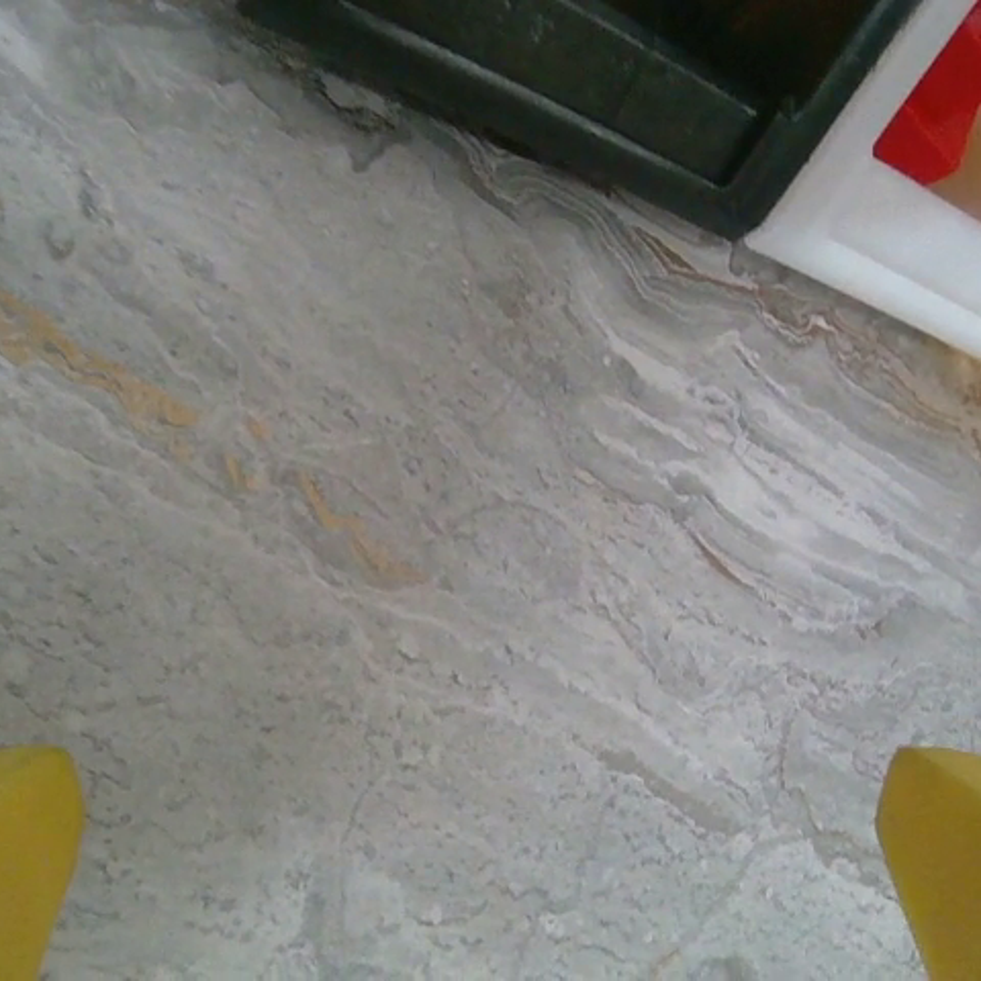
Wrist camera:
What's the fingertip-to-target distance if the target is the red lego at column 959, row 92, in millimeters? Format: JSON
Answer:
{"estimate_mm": 227}
